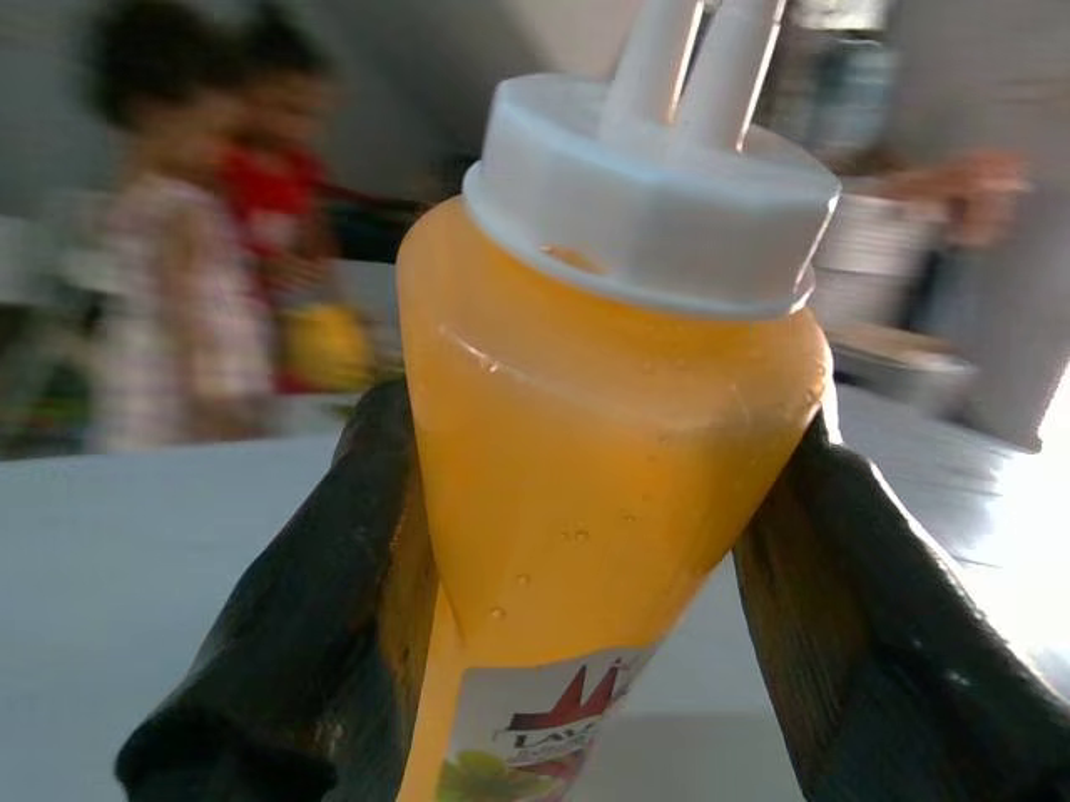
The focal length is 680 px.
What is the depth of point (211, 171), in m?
0.91
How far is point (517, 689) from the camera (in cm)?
9.0
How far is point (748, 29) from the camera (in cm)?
6.0
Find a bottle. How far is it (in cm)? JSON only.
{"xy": [619, 355], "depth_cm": 6.1}
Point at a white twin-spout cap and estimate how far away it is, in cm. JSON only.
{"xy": [692, 213], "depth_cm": 5.7}
